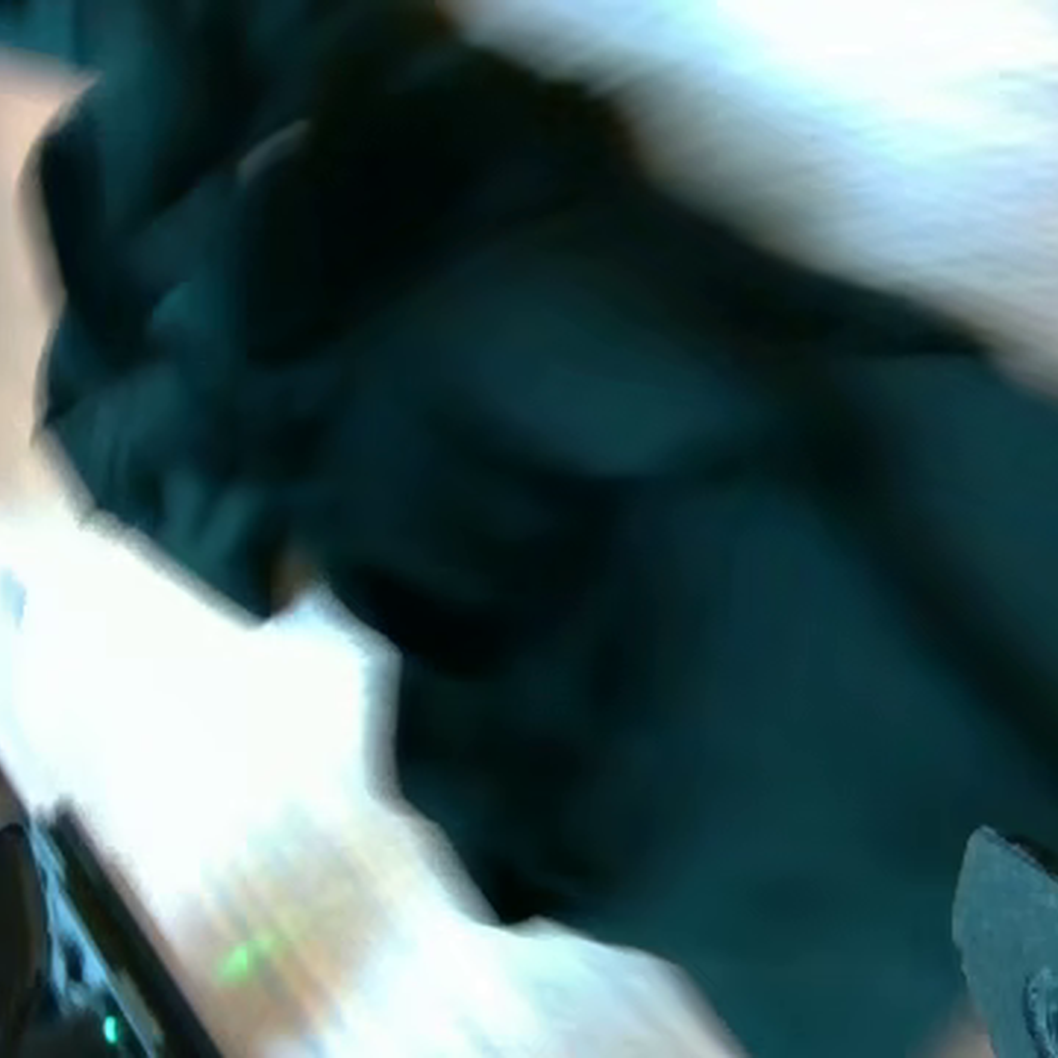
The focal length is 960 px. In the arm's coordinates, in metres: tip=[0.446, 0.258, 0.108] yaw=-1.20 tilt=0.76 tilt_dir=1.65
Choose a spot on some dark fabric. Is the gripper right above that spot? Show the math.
Dark fabric: at (768, 571)
Going straight down, the gripper lands at: (876, 649)
Error right in the picture ~ -0.020 m
Error up in the picture ~ 0.010 m
Picture right, in the arm's axes = (cos(yaw), sin(yaw)) = (cos(-1.20), sin(-1.20)) = (0.362, -0.932)
Picture up, in the arm's axes = (-sin(yaw), cos(yaw)) = (0.932, 0.362)
Move = error right * picture right + error up * picture up = -0.020 * (0.362, -0.932) + 0.010 * (0.932, 0.362) = (0.002, 0.022) m
New position = tip + move = (0.446, 0.258) + (0.002, 0.022) = (0.448, 0.280) m
Length of the move = sqrt(0.002**2 + 0.022**2) = 0.022 m
Lined up (within 0.02 m)? 0.022 >= 0.02, so no
